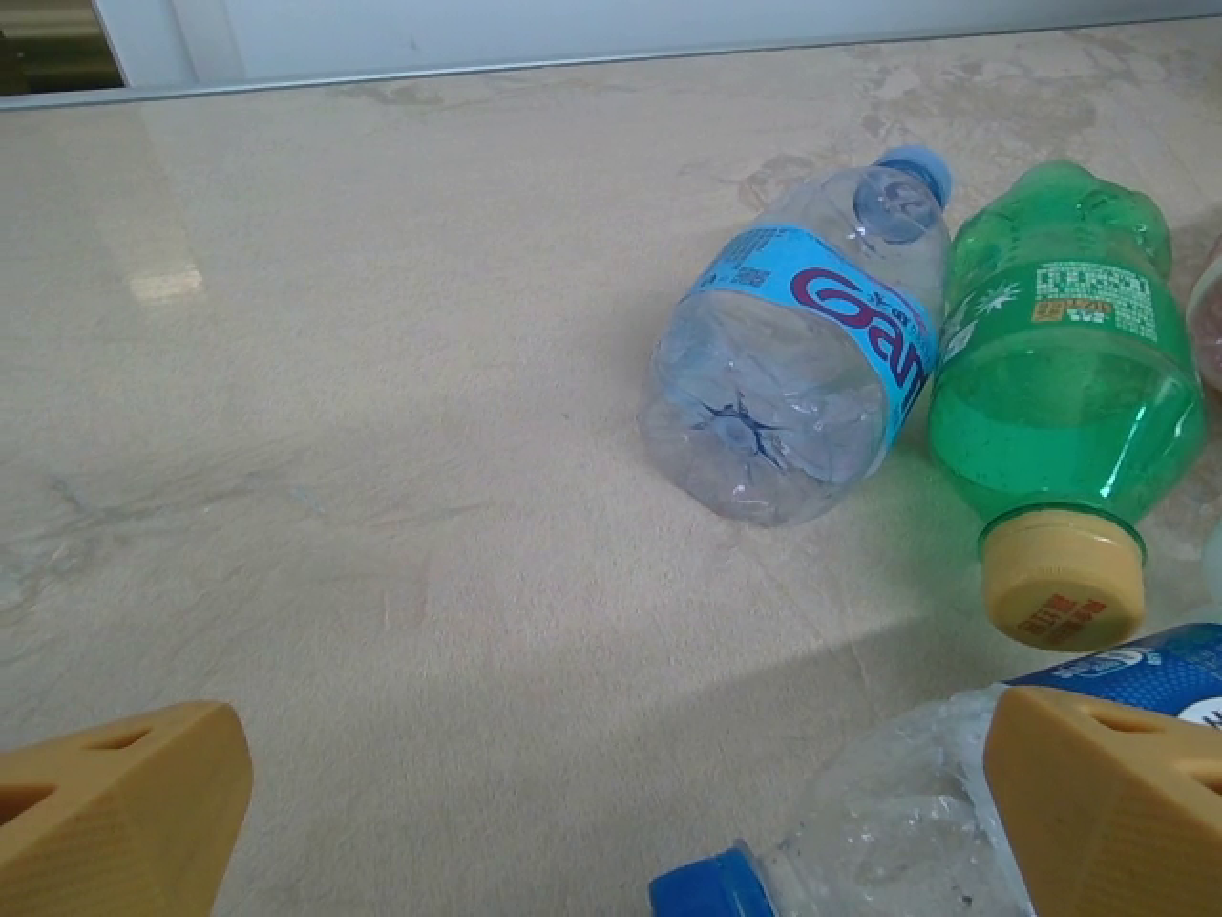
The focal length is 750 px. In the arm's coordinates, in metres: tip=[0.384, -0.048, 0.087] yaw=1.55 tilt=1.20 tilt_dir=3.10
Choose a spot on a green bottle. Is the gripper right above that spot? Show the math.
Green bottle: at (1066, 415)
Where the gripper would land: (586, 873)
Gap right in the image ≈ 0.107 m
Gap up in the image ≈ 0.085 m
Image right, in the arm's axes = (cos(yaw), sin(yaw)) = (cos(1.55), sin(1.55)) = (0.021, 1.000)
Image up, in the arm's axes = (-sin(yaw), cos(yaw)) = (-1.000, 0.021)
Move = gap right × image right + gap up × image up = 0.107 × (0.021, 1.000) + 0.085 × (-1.000, 0.021) = (-0.083, 0.109) m
Goal = tip + move = (0.384, -0.048) + (-0.083, 0.109) = (0.301, 0.061) m
Length of the move = √((-0.083)² + 0.109²) = 0.137 m
Lined up (within 0.02 m)? 0.137 ≥ 0.02, so no
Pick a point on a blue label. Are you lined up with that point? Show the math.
Blue label: at (783, 266)
Where the gripper would land: (586, 873)
Gap right in the image ≈ 0.046 m
Gap up in the image ≈ 0.131 m
Image right, in the arm's axes = (cos(yaw), sin(yaw)) = (cos(1.55), sin(1.55)) = (0.021, 1.000)
Image up, in the arm's axes = (-sin(yaw), cos(yaw)) = (-1.000, 0.021)
Move = gap right × image right + gap up × image up = 0.046 × (0.021, 1.000) + 0.131 × (-1.000, 0.021) = (-0.130, 0.049) m
Goal = tip + move = (0.384, -0.048) + (-0.130, 0.049) = (0.254, 0.001) m
Length of the move = √((-0.130)² + 0.049²) = 0.139 m
Lined up (within 0.02 m)? 0.139 ≥ 0.02, so no
